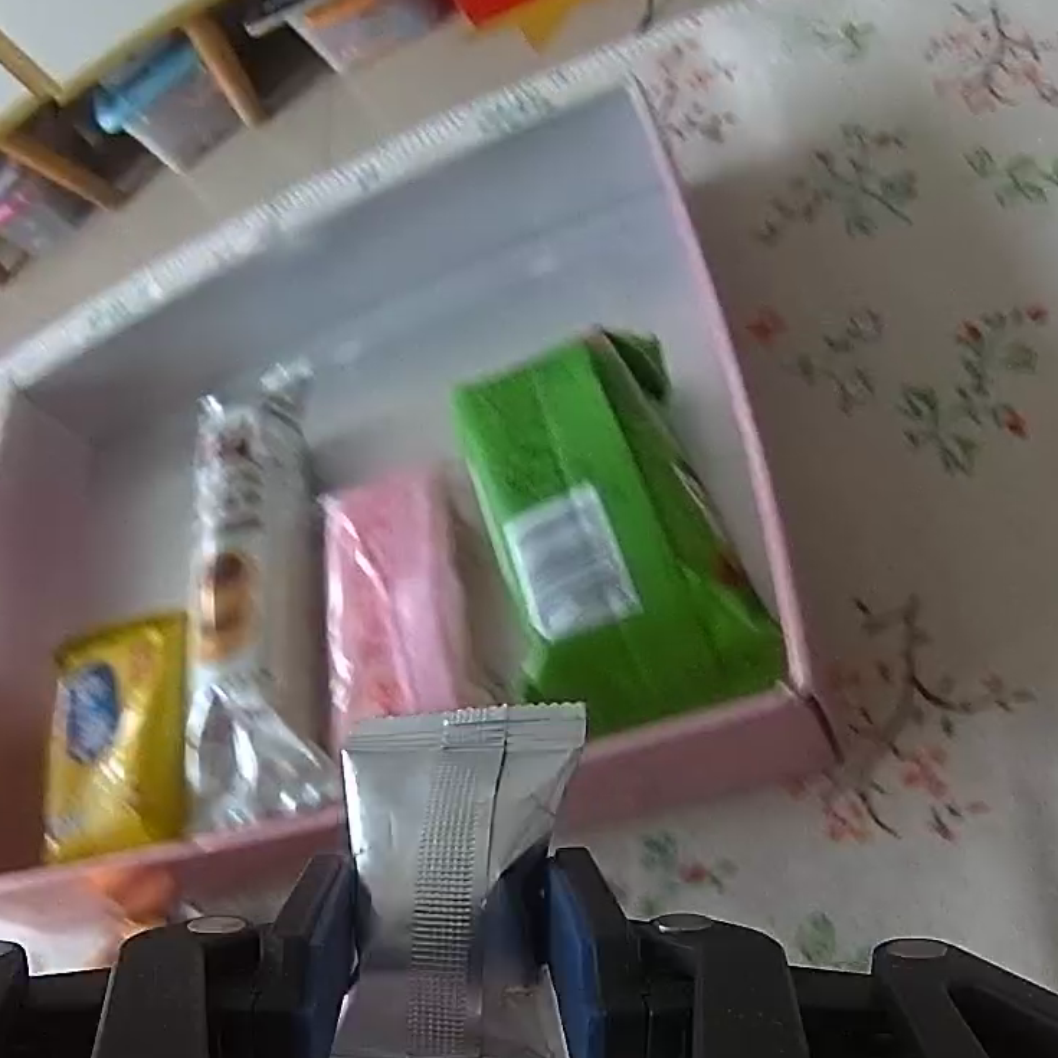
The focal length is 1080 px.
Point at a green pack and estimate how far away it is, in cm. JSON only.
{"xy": [598, 520], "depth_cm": 21.3}
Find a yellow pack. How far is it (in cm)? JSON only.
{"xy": [118, 736], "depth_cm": 28.4}
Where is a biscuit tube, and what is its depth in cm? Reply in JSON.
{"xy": [238, 549], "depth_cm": 28.1}
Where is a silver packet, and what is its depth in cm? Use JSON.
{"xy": [454, 851], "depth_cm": 12.1}
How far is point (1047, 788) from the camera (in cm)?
18.5
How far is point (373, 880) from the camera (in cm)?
12.1
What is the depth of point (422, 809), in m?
0.12
